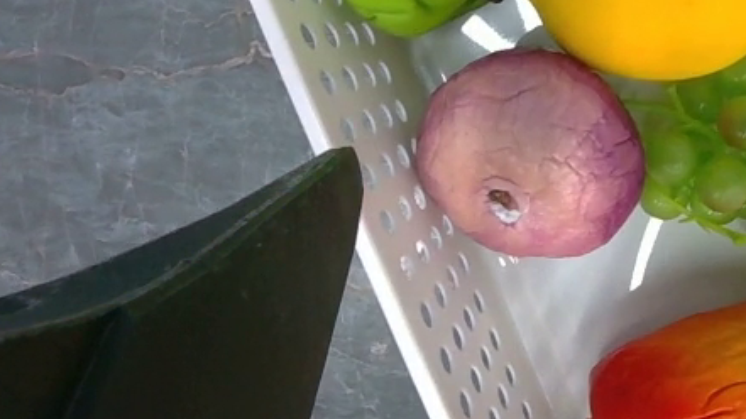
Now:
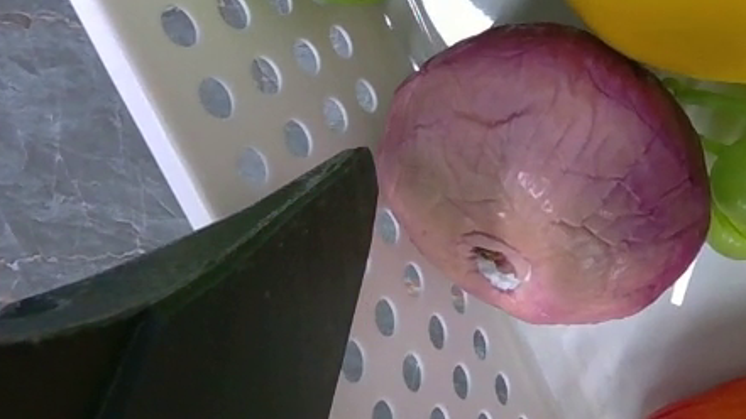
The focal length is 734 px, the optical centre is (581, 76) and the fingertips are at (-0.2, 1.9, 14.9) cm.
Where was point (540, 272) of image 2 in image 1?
[535, 203]
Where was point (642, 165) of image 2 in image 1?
[601, 124]
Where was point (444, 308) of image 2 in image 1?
[453, 266]
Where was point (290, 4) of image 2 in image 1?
[356, 40]
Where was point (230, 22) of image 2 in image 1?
[330, 41]
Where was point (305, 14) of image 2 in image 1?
[364, 48]
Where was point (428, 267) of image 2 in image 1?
[446, 226]
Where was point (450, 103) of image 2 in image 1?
[477, 90]
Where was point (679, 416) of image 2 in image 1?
[630, 347]
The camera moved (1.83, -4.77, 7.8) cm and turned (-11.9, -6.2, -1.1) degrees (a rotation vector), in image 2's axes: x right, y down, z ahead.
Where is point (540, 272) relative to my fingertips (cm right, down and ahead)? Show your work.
Same point in image 1: (535, 203)
Lens distortion: small
With the camera's turn undone = (535, 203) rotated by (11.9, 6.2, 1.1) degrees = (614, 49)
Disparity in y = 49 - 272 = -223 px
Pixels from centre = 49 - 76 = -27 px
Depth = (focal length * move down - pixels from centre * move ahead) / disparity = (734 * (-4.77) - (-27) * 7.8) / (-223) = (-3501.18 - (-210.6)) / (-223) = -3290.58 / (-223) = 14.8 cm
Right of the camera = (x - centre x) * depth / focal length = (540 - 581) * 14.8 / 734 = -0.8 cm
Down from the camera = (y - centre y) * depth / focal length = (272 - 76) * 14.8 / 734 = 4.0 cm
From the fingertips = (right, down, depth) - fingertips = (-0.8, 4.0, 14.8) - (-0.2, 1.9, 14.9) = (-0.6, 2.1, -0.1) cm
Between the fingers? maybe
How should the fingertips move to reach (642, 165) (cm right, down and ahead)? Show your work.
Same point in image 1: (601, 124)
Lens distortion: small
With the camera's turn undone = (601, 124) rotated by (11.9, 6.2, 1.1) degrees = (682, -28)
Disparity in y = -28 - 165 = -193 px
Pixels from centre = -28 - 76 = -104 px
Depth = (focal length * move down - pixels from centre * move ahead) / disparity = (734 * (-4.77) - (-104) * 7.8) / (-193) = (-3501.18 - (-811.2)) / (-193) = -2689.98 / (-193) = 13.9 cm
Right of the camera = (x - centre x) * depth / focal length = (642 - 581) * 13.9 / 734 = 1.2 cm
Down from the camera = (y - centre y) * depth / focal length = (165 - 76) * 13.9 / 734 = 1.7 cm
From the fingertips = (right, down, depth) - fingertips = (1.2, 1.7, 13.9) - (-0.2, 1.9, 14.9) = (1.4, -0.2, -1.0) cm
Between the fingers? yes
